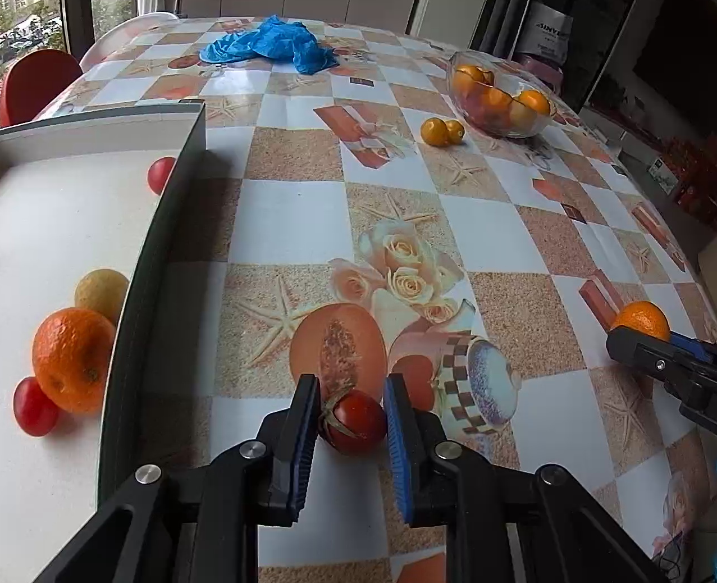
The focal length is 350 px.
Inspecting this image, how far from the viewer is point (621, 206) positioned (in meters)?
0.291

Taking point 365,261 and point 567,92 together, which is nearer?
point 365,261

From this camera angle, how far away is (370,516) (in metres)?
0.107

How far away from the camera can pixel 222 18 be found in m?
0.433

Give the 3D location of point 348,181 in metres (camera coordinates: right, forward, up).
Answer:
(-0.006, 0.207, 0.068)

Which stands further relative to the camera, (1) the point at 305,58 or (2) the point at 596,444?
(1) the point at 305,58

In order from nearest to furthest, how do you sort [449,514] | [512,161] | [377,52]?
[449,514], [512,161], [377,52]

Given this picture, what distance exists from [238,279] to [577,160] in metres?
0.391

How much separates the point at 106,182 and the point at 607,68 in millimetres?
2792

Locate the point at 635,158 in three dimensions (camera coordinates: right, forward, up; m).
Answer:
(2.350, 2.068, 1.127)

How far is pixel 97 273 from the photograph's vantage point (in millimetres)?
111

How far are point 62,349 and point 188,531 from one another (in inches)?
2.72

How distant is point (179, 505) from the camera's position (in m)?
0.059

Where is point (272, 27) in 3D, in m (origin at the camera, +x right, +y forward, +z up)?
(-0.100, 0.310, 0.310)

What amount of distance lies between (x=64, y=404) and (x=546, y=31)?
6.349ft

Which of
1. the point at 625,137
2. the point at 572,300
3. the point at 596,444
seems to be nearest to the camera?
the point at 596,444

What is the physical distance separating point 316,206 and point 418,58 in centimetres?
38.8

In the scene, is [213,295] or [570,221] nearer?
[213,295]

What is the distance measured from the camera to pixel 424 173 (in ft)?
0.757

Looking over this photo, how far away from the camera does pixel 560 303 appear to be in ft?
0.609

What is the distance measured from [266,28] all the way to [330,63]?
0.092m

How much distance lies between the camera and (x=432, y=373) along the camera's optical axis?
146 millimetres

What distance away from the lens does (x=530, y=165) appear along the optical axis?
0.283 meters
